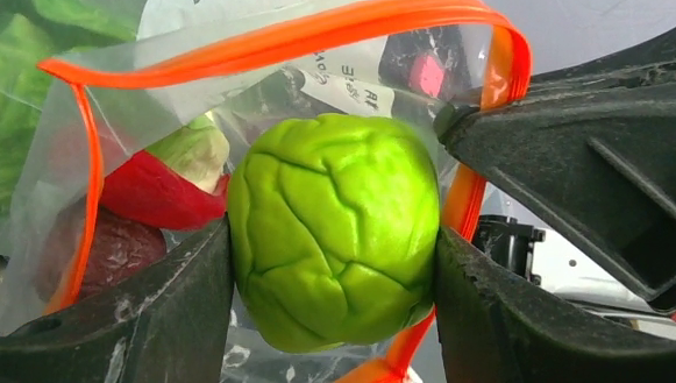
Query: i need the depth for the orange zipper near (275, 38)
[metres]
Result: ~0.11 m.
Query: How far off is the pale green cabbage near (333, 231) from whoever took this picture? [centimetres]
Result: ~12 cm.
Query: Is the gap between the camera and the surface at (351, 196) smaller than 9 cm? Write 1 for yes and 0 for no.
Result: 0
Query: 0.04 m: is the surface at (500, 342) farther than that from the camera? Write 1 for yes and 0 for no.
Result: 1
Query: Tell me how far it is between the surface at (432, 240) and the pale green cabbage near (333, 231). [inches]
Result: ~1 in.
